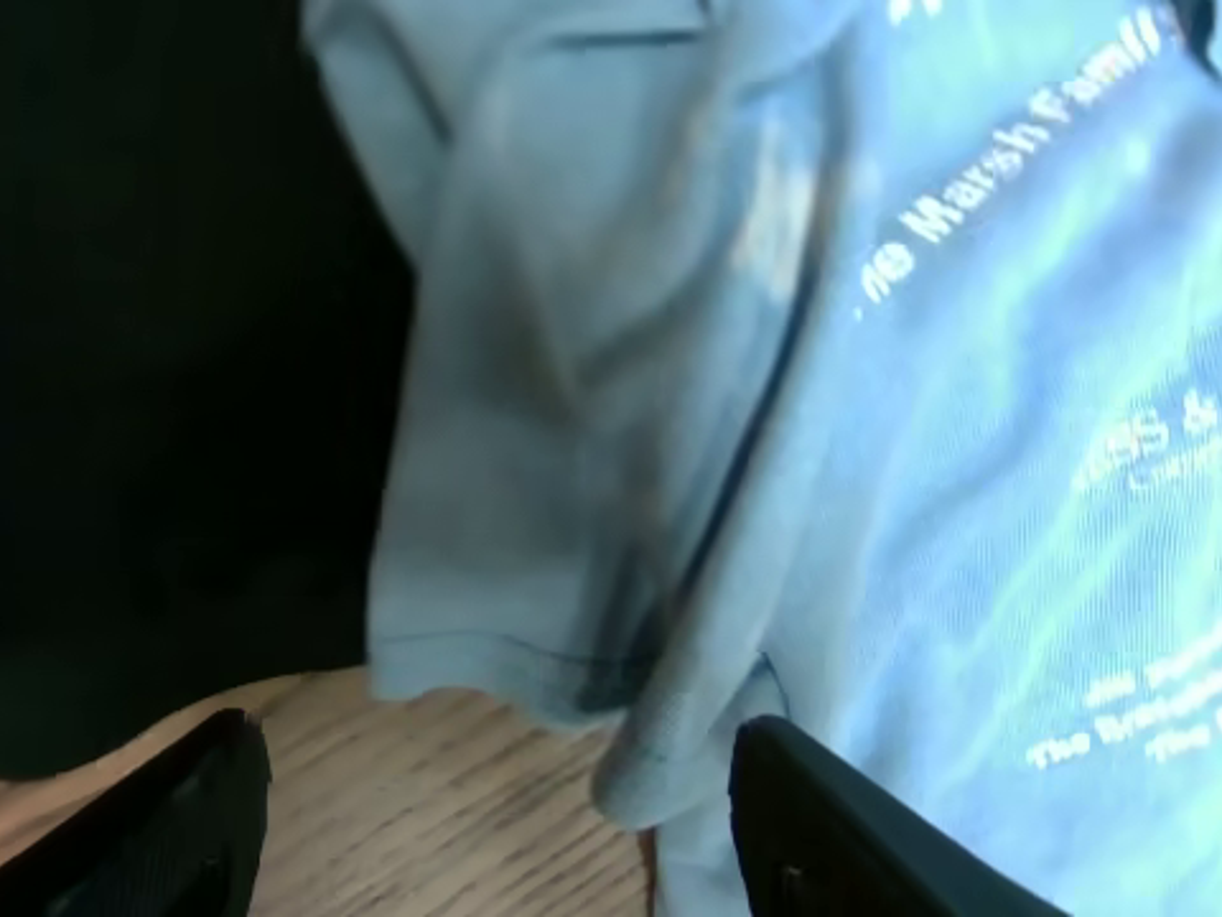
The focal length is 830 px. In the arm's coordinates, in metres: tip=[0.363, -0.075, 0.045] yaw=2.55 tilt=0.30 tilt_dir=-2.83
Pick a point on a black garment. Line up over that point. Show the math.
Black garment: at (92, 271)
Going straight down, the gripper lands at: (454, 633)
Offset right in the image ≈ -0.053 m
Offset up in the image ≈ 0.055 m
Image right, in the arm's axes = (cos(yaw), sin(yaw)) = (cos(2.55), sin(2.55)) = (-0.830, 0.558)
Image up, in the arm's axes = (-sin(yaw), cos(yaw)) = (-0.558, -0.830)
Move = offset right · image right + offset up · image up = -0.053 · (-0.830, 0.558) + 0.055 · (-0.558, -0.830) = (0.013, -0.075) m
Target = tip + move = (0.363, -0.075) + (0.013, -0.075) = (0.376, -0.150) m
Distance to move = √(0.013² + (-0.075)²) = 0.076 m
Lined up to begin with (within 0.02 m)? 0.076 ≥ 0.02, so no
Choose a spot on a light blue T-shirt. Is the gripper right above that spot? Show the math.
Light blue T-shirt: at (856, 459)
Going straight down, the gripper lands at: (454, 633)
Offset right in the image ≈ 0.058 m
Offset up in the image ≈ 0.029 m
Image right, in the arm's axes = (cos(yaw), sin(yaw)) = (cos(2.55), sin(2.55)) = (-0.830, 0.558)
Image up, in the arm's axes = (-sin(yaw), cos(yaw)) = (-0.558, -0.830)
Move = offset right · image right + offset up · image up = 0.058 · (-0.830, 0.558) + 0.029 · (-0.558, -0.830) = (-0.064, 0.008) m
Target = tip + move = (0.363, -0.075) + (-0.064, 0.008) = (0.299, -0.067) m
Distance to move = √((-0.064)² + 0.008²) = 0.064 m
Lined up (within 0.02 m)? 0.064 ≥ 0.02, so no
